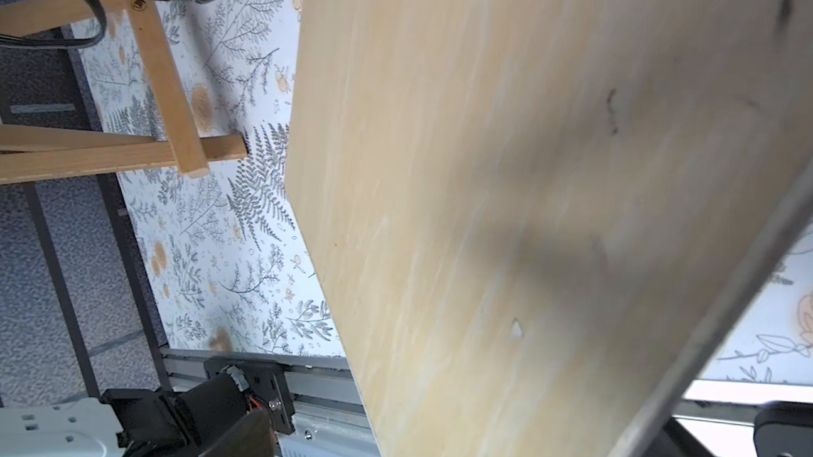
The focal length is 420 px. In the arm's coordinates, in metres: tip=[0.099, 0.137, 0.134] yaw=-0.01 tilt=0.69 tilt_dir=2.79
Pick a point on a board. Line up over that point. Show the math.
Board: at (623, 14)
Where the gripper would land: (499, 386)
Offset right in the picture ≈ 0.020 m
Offset up in the picture ≈ 0.084 m
Picture right, in the arm's axes = (cos(yaw), sin(yaw)) = (cos(-0.01), sin(-0.01)) = (1.000, -0.010)
Picture up, in the arm's axes = (-sin(yaw), cos(yaw)) = (0.010, 1.000)
Move = offset right × picture right + offset up × picture up = 0.020 × (1.000, -0.010) + 0.084 × (0.010, 1.000) = (0.021, 0.084) m
Goal = tip + move = (0.099, 0.137) + (0.021, 0.084) = (0.120, 0.221) m
Distance to move = √(0.021² + 0.084²) = 0.087 m
Lined up before the move (within 0.02 m)? 0.087 ≥ 0.02, so no
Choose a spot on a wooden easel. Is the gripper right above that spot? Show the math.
Wooden easel: at (46, 153)
Where the gripper would land: (499, 386)
Offset right in the picture ≈ -0.393 m
Offset up in the picture ≈ 0.018 m
Picture right, in the arm's axes = (cos(yaw), sin(yaw)) = (cos(-0.01), sin(-0.01)) = (1.000, -0.010)
Picture up, in the arm's axes = (-sin(yaw), cos(yaw)) = (0.010, 1.000)
Move = offset right × picture right + offset up × picture up = -0.393 × (1.000, -0.010) + 0.018 × (0.010, 1.000) = (-0.393, 0.022) m
Goal = tip + move = (0.099, 0.137) + (-0.393, 0.022) = (-0.294, 0.159) m
Distance to move = √((-0.393)² + 0.022²) = 0.394 m
Lined up (within 0.02 m)? 0.394 ≥ 0.02, so no
